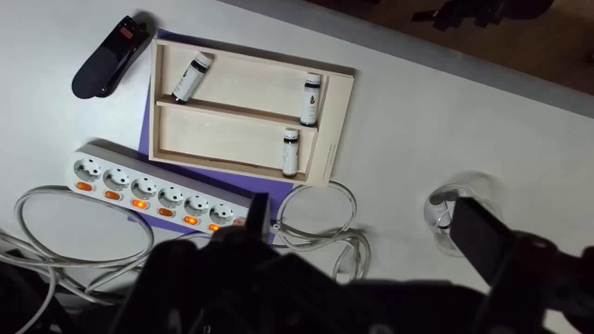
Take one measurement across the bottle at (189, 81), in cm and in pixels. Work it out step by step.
True span ≈ 8.3 cm
Edges: (177, 102), (205, 54)
Apparent span = √((205 - 177)² + (102 - 54)²) = 56 px
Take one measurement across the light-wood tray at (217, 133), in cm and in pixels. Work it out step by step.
True span ≈ 28.6 cm
Edges: (150, 96), (342, 127)
Apparent span = √((342 - 150)² + (127 - 96)²) = 194 px
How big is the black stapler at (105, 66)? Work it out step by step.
True span ≈ 12.6 cm
Edges: (82, 98), (139, 23)
Apparent span = √((139 - 82)² + (98 - 23)²) = 94 px
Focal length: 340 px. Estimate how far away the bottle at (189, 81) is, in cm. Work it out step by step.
Distance from the camera = focal length · true span / apparent span = 340 · 8.3 / 56 = 50.4 cm
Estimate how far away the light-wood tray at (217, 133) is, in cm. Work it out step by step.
Distance from the camera = focal length · true span / apparent span = 340 · 28.6 / 194 = 50.1 cm
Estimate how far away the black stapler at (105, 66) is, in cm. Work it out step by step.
Distance from the camera = focal length · true span / apparent span = 340 · 12.6 / 94 = 45.6 cm
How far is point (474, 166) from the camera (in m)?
0.609
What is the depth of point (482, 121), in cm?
57.5
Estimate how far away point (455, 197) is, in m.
0.611
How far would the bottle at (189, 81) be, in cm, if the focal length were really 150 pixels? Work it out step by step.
Distance from the camera = focal length · true span / apparent span = 150 · 8.3 / 56 = 22.2 cm
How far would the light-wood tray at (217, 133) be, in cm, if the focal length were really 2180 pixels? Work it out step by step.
Distance from the camera = focal length · true span / apparent span = 2180 · 28.6 / 194 = 321.4 cm
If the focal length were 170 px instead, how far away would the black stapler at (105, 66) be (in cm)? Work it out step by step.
Distance from the camera = focal length · true span / apparent span = 170 · 12.6 / 94 = 22.8 cm
